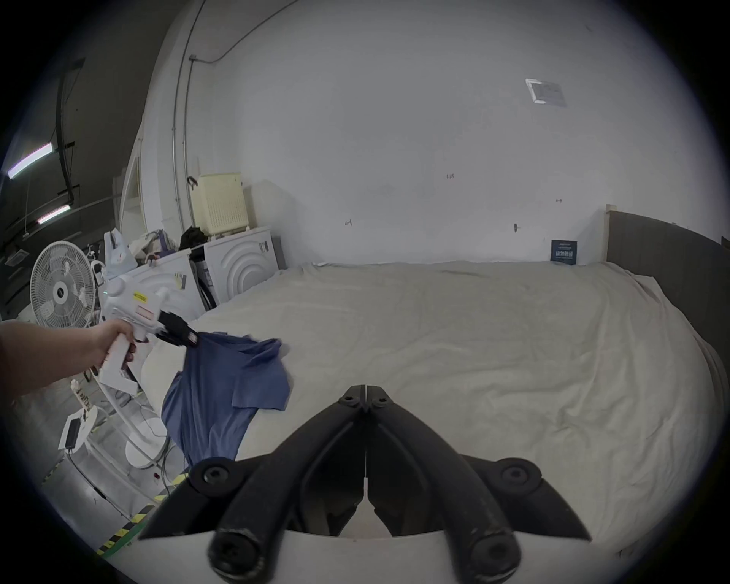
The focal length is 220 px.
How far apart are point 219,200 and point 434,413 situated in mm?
1720

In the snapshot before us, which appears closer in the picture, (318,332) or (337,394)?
(337,394)

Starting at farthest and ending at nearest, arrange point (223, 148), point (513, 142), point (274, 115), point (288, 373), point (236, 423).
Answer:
point (223, 148) → point (274, 115) → point (513, 142) → point (288, 373) → point (236, 423)

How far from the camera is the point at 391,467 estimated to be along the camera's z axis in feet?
0.21

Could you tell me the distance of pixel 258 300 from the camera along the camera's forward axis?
90.3 centimetres

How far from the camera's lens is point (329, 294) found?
0.85m

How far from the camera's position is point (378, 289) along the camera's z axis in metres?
0.82

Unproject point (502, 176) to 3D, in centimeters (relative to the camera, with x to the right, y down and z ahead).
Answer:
(70.9, -59.5, 85.9)

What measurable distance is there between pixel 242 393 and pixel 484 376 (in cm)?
47.9

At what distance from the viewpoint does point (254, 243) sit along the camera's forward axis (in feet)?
4.32

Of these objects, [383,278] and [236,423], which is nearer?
[236,423]

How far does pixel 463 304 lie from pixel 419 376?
0.32 m

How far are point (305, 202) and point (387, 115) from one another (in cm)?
79.0

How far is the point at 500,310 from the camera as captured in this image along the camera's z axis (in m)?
0.53

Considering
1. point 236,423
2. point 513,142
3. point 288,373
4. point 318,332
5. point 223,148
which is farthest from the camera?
point 223,148

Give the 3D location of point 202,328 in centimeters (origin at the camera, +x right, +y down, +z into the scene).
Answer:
(-67.1, 14.8, 71.9)

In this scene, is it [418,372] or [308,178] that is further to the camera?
[308,178]

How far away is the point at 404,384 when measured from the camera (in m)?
0.37

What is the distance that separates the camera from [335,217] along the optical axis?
1.34 meters

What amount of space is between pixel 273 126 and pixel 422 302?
1.67 meters

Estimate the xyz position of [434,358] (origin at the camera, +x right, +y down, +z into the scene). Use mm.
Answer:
(145, 137, 419)

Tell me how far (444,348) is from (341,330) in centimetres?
27.6

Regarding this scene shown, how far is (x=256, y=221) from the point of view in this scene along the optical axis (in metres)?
1.65
